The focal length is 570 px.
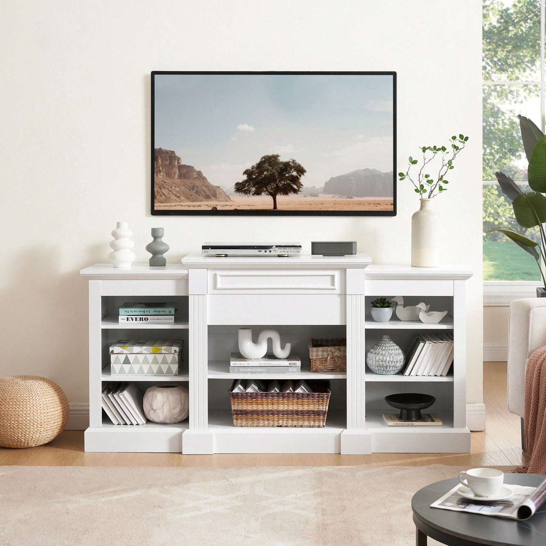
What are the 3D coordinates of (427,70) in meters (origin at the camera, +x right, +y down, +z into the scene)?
(0.84, -1.10, 3.12)

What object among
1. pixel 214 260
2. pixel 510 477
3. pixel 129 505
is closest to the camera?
pixel 510 477

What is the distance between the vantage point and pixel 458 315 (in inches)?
112

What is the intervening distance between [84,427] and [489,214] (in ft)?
16.5

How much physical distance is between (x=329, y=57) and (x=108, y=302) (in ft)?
5.99

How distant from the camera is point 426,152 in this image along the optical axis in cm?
316

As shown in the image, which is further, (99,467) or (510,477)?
(99,467)

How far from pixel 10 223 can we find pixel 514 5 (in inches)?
205

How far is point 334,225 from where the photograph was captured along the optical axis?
10.5ft

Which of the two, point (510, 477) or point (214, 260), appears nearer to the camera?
point (510, 477)

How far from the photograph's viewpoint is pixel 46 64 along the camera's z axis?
313cm

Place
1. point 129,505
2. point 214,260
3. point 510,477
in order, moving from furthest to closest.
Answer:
1. point 214,260
2. point 129,505
3. point 510,477

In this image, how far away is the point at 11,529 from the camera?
207 cm

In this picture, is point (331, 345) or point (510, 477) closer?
point (510, 477)

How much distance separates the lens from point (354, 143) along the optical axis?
3158 millimetres

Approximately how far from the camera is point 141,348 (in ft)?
9.63

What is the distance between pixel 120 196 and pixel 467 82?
2000mm

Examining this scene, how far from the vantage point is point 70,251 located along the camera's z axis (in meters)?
3.21

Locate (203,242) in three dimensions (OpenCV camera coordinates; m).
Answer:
(-0.39, -0.17, 3.22)

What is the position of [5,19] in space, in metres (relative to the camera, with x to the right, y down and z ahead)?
(-1.46, -1.38, 3.12)

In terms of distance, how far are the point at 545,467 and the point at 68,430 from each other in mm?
2430

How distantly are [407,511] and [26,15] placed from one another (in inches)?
122

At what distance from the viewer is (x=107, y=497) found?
7.63 feet
